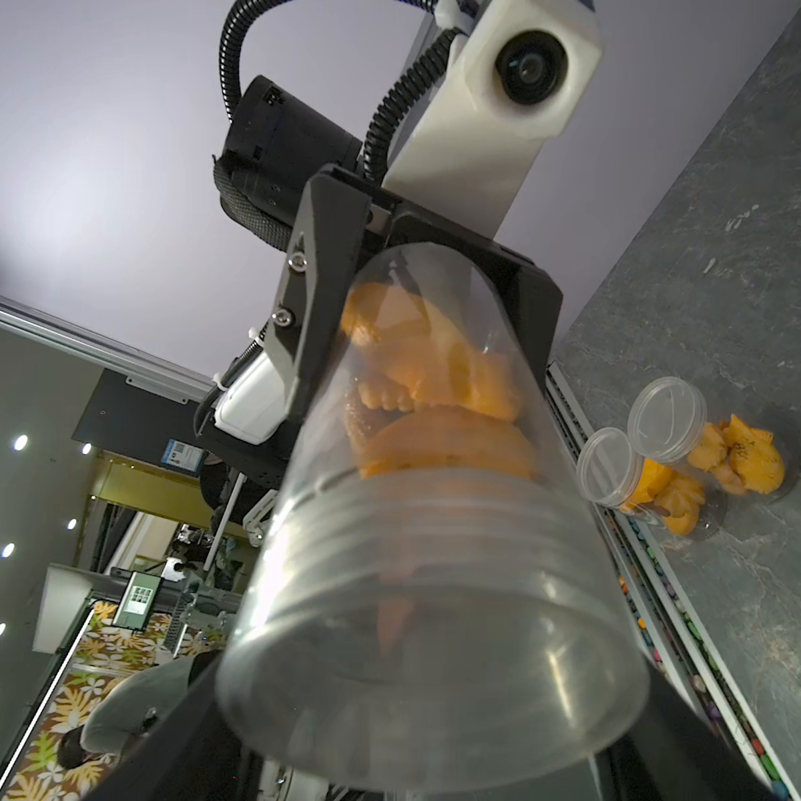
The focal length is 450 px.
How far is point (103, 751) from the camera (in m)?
1.02
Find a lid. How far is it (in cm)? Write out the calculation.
Pixel: (670, 410)
Endpoints: (633, 403), (701, 435)
Size in the image = sqrt((701 - 633)**2 + (435 - 403)**2) = 75 px
Real size ~ 5.7 cm
Distance from the camera = focal length * real size / size in the image = 450 * 5.7 / 75 = 34.2 cm
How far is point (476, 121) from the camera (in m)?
0.15
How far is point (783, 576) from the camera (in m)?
0.35
